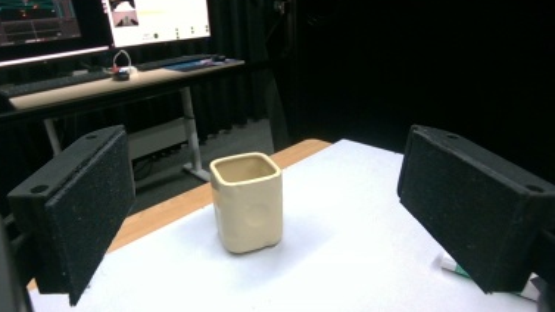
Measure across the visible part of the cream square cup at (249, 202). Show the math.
True size: about 12.8 cm
Edges: (242, 155), (256, 249)
Apparent size = sqrt((256 - 242)^2 + (249 - 155)^2) = 95 px
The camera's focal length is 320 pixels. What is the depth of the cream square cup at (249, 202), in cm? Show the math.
Depth = focal length * true size / apparent size = 320 * 12.8 / 95 = 43.1 cm
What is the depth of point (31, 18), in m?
1.329
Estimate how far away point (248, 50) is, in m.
2.750
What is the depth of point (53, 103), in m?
1.019
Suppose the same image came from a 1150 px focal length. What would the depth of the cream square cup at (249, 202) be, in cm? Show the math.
Depth = focal length * true size / apparent size = 1150 * 12.8 / 95 = 154.9 cm
